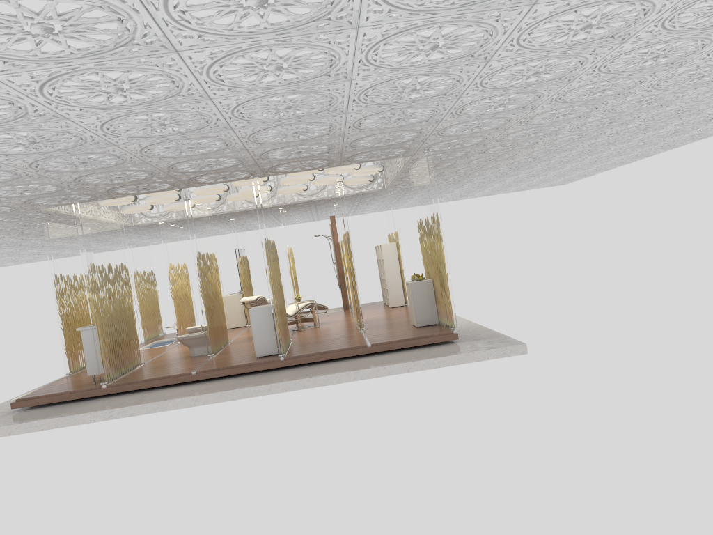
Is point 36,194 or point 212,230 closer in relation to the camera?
point 36,194

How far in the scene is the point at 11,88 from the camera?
4383 mm

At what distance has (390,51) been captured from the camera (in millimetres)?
4828

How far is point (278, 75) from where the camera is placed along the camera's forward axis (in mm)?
5047

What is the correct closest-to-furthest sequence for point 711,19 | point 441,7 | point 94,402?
1. point 441,7
2. point 711,19
3. point 94,402

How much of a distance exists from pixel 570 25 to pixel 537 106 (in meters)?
3.03

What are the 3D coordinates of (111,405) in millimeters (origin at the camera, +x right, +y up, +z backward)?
(-3134, -1770, -7907)

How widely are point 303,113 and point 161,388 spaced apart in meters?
4.59

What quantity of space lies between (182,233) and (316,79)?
10.2 metres

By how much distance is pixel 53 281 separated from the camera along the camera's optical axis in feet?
34.0

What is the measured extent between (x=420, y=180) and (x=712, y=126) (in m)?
6.84

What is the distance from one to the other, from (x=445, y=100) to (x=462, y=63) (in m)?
1.29

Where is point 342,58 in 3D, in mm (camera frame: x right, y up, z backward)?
(-106, 1628, -4805)

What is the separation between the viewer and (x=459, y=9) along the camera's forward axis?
416cm

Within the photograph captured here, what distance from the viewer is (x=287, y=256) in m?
14.0

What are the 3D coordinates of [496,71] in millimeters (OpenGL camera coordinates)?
(1330, 1858, -5855)

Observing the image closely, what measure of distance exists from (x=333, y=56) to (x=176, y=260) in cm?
980

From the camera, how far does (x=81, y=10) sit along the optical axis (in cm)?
336

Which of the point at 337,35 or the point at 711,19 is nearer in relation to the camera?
the point at 337,35

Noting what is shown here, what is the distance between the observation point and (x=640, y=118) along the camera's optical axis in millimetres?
9925

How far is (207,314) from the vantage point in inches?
394

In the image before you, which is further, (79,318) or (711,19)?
(79,318)

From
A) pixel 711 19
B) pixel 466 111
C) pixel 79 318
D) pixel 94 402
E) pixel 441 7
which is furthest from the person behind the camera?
pixel 79 318
